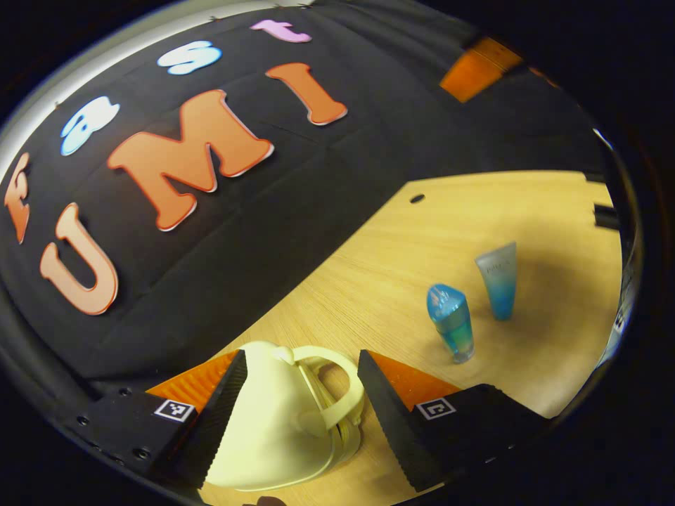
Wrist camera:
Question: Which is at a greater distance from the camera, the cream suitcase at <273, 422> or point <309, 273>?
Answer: point <309, 273>

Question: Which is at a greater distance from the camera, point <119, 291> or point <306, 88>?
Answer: point <306, 88>

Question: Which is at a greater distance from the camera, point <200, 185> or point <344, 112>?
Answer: point <344, 112>

